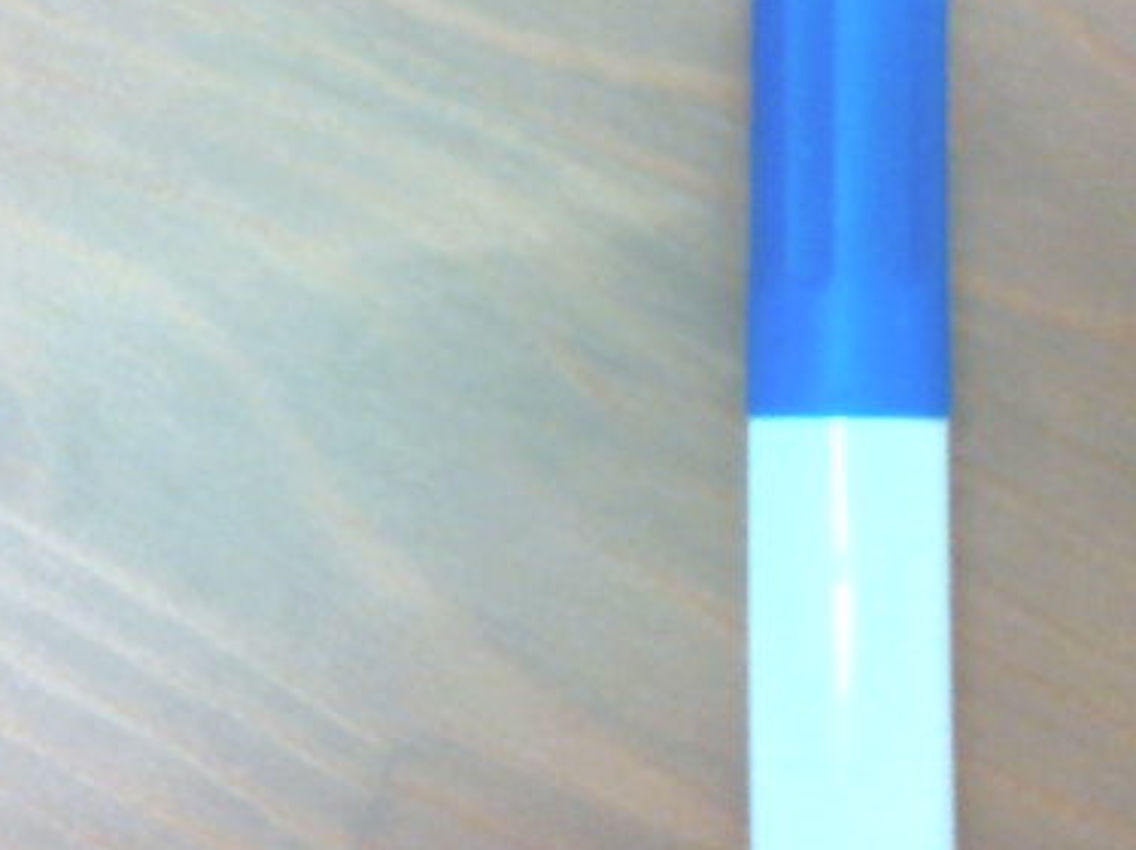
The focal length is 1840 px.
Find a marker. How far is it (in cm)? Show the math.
Location: (852, 751)
Opposite edges: (750, 508), (947, 506)
Size in pixels = √((947 - 750)² + (508 - 506)²) = 197 px
Physical size ≈ 1.5 cm
Depth = focal length × physical size / size in pixels = 1840 × 1.5 / 197 = 14.0 cm
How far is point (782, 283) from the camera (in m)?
0.141
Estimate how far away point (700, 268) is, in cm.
15.5
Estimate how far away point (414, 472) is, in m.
0.154
